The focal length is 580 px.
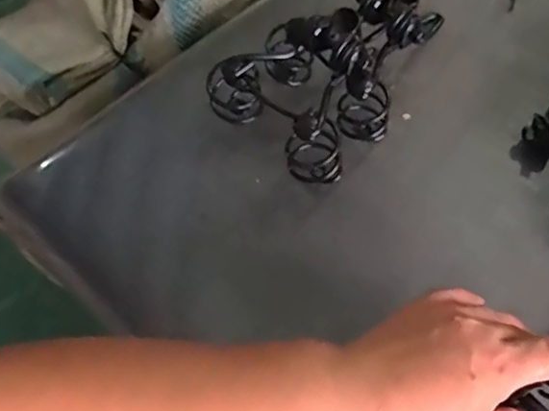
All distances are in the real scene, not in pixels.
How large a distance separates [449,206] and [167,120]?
0.847 ft

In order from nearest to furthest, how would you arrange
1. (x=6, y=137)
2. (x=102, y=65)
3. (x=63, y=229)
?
(x=63, y=229) < (x=102, y=65) < (x=6, y=137)

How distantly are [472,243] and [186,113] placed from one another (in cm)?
27.4

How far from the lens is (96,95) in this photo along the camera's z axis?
0.663 m

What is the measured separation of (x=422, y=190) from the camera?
48.0cm

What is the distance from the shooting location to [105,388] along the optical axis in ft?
1.002

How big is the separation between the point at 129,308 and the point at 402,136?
26.7 centimetres

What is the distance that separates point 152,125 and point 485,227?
0.986 ft

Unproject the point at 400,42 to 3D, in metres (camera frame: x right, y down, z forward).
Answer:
(0.108, -0.140, 0.483)

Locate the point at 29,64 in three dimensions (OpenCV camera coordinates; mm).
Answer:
(-272, -158, 666)

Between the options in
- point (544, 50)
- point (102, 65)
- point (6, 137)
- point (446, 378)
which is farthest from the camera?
point (6, 137)

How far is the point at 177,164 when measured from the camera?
501mm

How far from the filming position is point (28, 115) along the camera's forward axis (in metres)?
0.739

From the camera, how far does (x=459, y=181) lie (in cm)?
48.2

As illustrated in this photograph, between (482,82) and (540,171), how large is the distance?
0.363 ft

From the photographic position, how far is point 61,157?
20.54 inches

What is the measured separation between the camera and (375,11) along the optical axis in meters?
0.499

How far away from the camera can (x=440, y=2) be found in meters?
0.567

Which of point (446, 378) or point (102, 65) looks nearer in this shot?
point (446, 378)

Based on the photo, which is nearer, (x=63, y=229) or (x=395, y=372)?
(x=395, y=372)

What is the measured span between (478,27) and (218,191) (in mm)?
312

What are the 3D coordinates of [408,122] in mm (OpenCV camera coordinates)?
(121, -75, 510)

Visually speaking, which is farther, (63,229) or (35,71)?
(35,71)
